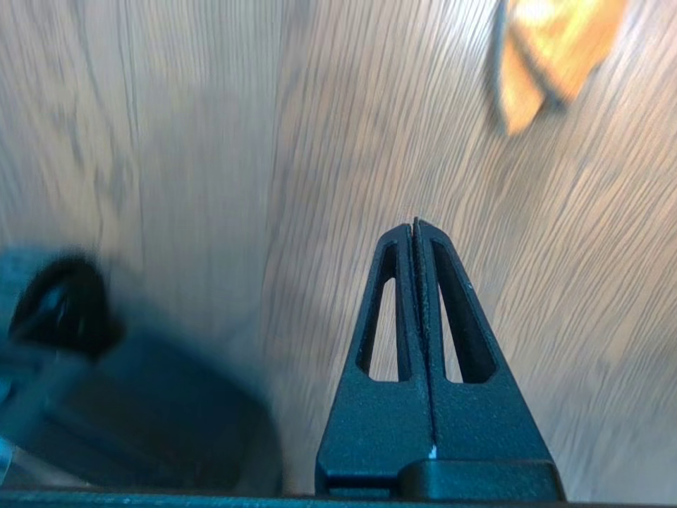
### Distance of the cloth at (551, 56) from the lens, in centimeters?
I'd estimate 30.7 centimeters.

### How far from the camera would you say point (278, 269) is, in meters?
About 0.481 meters.

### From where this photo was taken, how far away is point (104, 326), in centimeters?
Somewhere near 52.2 centimeters.

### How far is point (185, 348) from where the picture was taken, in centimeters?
About 54.9 centimeters.

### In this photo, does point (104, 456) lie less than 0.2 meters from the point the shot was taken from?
Nope

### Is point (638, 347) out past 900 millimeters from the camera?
Nope

